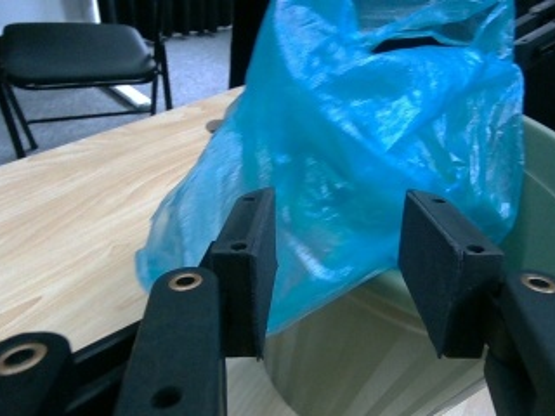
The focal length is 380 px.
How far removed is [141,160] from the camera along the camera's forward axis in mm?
486

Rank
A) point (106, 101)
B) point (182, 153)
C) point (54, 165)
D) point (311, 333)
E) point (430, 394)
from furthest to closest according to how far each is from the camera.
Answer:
point (106, 101) > point (182, 153) > point (54, 165) > point (311, 333) > point (430, 394)

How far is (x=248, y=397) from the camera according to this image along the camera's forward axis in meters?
0.284

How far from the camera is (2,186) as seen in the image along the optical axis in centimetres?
42.1

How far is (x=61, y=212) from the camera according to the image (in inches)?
15.90

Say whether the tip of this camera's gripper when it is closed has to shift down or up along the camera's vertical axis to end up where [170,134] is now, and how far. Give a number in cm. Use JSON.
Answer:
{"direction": "up", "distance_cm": 11.1}

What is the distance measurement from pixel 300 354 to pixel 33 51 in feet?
3.875

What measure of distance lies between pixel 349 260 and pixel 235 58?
5.209ft

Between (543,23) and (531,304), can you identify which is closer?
(531,304)

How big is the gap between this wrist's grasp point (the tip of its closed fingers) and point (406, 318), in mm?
62

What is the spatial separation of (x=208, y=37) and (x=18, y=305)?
2.580 meters

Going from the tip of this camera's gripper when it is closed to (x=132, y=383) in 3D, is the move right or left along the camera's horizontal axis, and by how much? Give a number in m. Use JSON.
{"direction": "left", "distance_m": 0.037}

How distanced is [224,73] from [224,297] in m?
2.248

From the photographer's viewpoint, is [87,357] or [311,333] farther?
[311,333]

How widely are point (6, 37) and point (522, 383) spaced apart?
1.387 metres

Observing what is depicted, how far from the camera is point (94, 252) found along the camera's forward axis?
14.54 inches

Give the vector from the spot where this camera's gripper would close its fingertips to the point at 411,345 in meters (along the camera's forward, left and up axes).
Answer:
(0.047, -0.040, -0.052)

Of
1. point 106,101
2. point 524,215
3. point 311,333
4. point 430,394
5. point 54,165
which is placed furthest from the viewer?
point 106,101

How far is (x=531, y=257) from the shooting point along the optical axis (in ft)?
0.815

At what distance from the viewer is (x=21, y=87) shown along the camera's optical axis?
3.254ft

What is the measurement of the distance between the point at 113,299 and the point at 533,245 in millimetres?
334

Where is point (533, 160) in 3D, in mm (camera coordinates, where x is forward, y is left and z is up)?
(251, -180, 34)

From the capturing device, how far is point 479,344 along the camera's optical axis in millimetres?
76

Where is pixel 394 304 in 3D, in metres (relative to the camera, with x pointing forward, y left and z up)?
(0.144, -0.046, -0.038)

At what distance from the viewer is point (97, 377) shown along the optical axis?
6.4cm

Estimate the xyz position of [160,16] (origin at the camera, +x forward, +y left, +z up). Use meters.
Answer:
(1.096, 0.332, 0.547)
